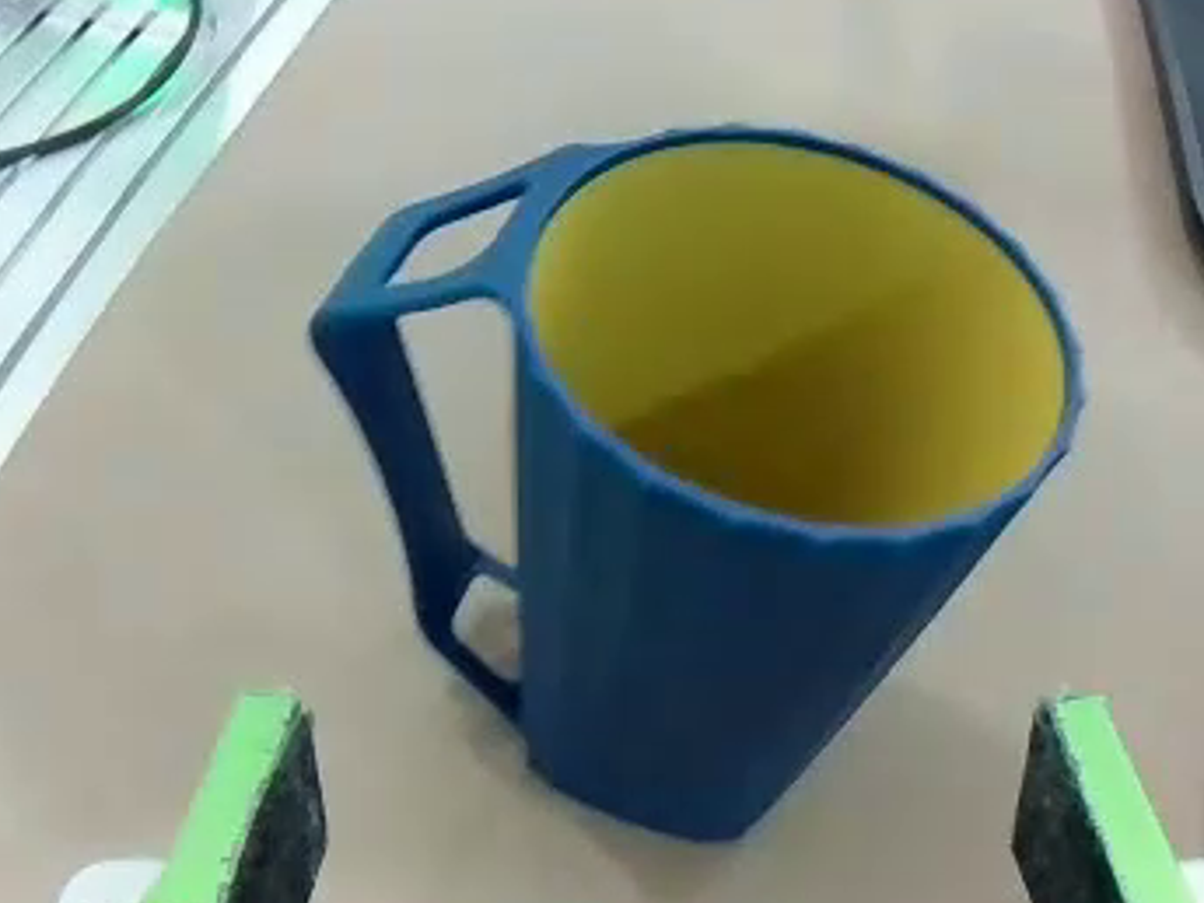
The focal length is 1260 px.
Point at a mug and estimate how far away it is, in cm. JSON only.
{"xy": [799, 376], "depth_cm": 21.8}
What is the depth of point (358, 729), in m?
0.239
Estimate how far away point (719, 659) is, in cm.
16.6
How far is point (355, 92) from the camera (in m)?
0.376
